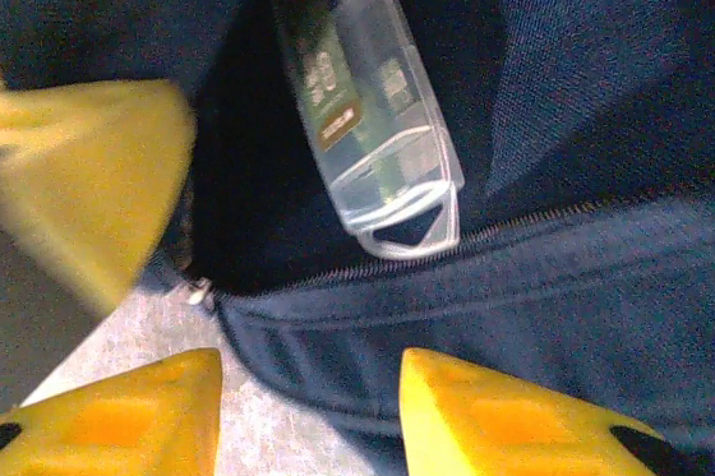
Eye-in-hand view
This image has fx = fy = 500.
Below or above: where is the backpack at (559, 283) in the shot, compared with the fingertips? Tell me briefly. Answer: In the shot, the backpack at (559, 283) is above the fingertips.
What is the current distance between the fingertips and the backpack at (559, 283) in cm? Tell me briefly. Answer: Roughly 6.0 cm.
